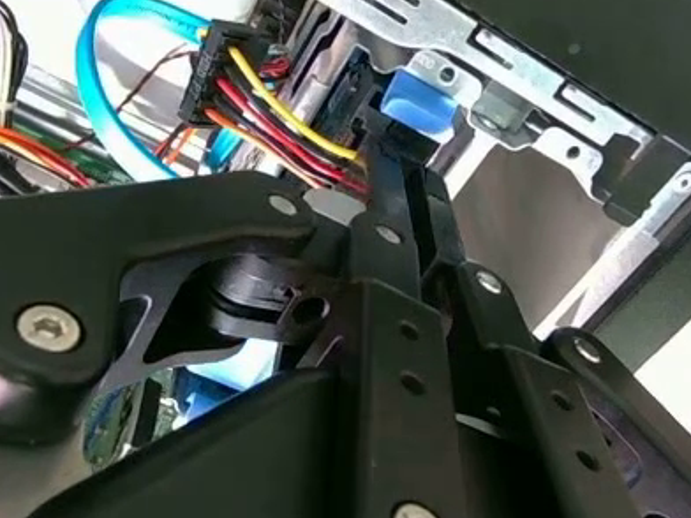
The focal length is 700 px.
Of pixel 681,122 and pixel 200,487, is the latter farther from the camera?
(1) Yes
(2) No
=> (2) No
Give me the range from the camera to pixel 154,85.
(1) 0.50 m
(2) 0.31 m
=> (2) 0.31 m
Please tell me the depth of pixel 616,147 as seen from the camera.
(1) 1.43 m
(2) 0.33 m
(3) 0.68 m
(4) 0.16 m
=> (4) 0.16 m
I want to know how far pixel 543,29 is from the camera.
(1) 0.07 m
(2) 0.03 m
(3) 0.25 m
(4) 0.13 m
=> (4) 0.13 m
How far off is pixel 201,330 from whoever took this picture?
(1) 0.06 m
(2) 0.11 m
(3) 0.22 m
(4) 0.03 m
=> (2) 0.11 m
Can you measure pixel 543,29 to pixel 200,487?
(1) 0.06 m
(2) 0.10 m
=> (2) 0.10 m
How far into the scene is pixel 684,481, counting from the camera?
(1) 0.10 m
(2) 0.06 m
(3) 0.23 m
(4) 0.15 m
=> (1) 0.10 m
